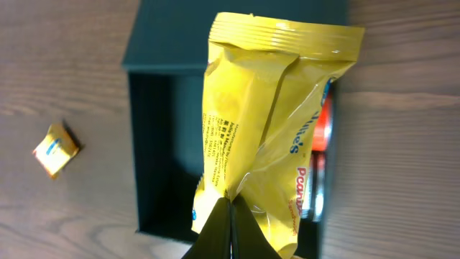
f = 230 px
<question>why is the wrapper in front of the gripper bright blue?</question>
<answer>it's actually yellow, not blue.</answer>
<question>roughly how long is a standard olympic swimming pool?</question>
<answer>50 metres</answer>
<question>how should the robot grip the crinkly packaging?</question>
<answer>pinch it gently so it doesn't tear</answer>
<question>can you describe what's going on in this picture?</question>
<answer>a crinkly yellow wrapper is at the tips of a black gripper, above an open dark box on a brownish wooden-looking surface. there's something red and something whitish partly hidden in the box, and a small yellow and white item lies off to the left.</answer>
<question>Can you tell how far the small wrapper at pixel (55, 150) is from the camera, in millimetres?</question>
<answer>355</answer>
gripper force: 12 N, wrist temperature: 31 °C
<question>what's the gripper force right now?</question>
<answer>12 N</answer>
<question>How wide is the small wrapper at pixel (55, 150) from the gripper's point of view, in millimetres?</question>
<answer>66</answer>
